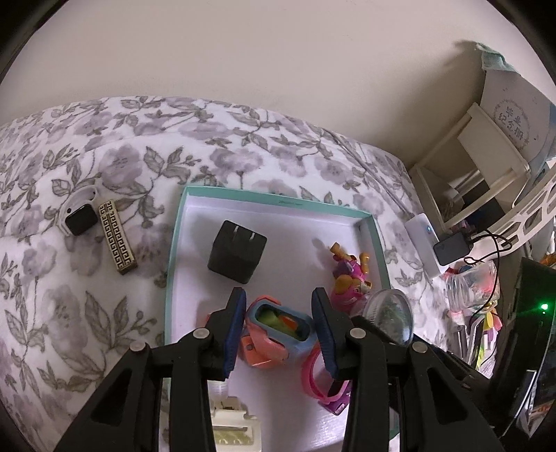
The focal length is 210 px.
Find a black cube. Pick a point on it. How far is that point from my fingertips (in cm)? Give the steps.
Where the fingertips would meet: at (276, 294), depth ≈ 13.1 cm
Black cube: at (238, 248), depth ≈ 16.0 cm
Forward = object depth − fingertip depth = 16.0 − 13.1 = 2.9 cm
Right of the fingertips ≈ -2.9 cm
Down from the fingertips ≈ -2.7 cm
Distance = √(forward² + right² + down²) = √(2.9² + (-2.9)² + (-2.7)²) = 4.9 cm
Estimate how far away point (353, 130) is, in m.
0.409
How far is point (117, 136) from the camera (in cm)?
22.2
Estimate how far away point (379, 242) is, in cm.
24.7
